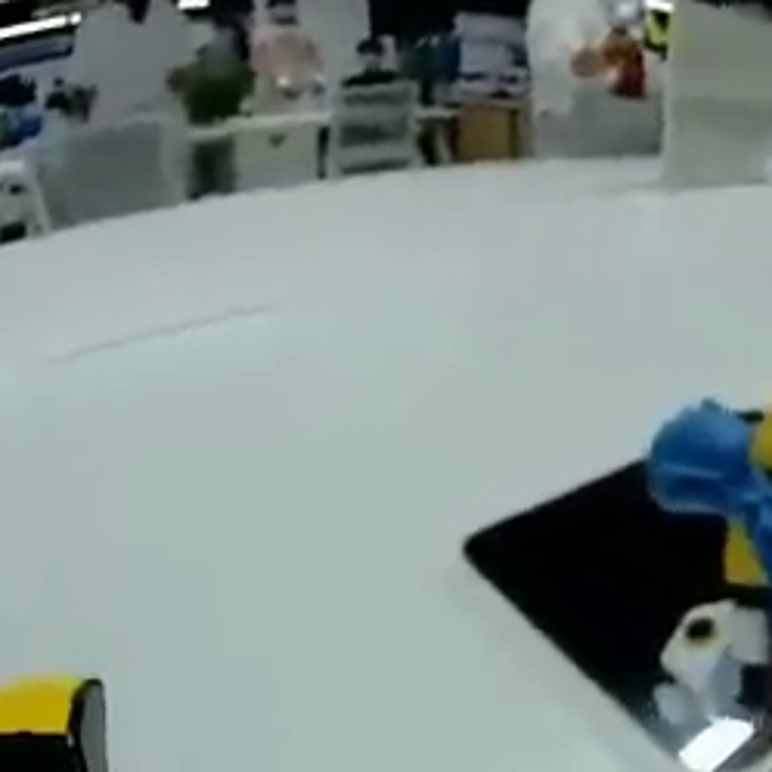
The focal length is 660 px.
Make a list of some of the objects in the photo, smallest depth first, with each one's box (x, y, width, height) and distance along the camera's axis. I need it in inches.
1. office chair: [28, 115, 155, 114]; 61.6 in
2. office chair: [326, 84, 93, 96]; 121.9 in

